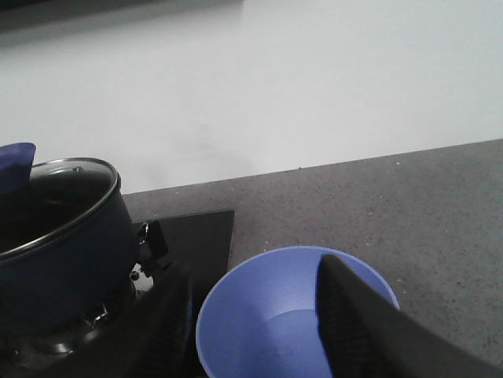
Query: Would a gripper entering from the left border of the photo reach the blue handle sooner than one entering from the right border?
Result: Yes
Query: If you covered the half of the photo that does show the blue handle, which half would stay visible, right or left?
Result: Right
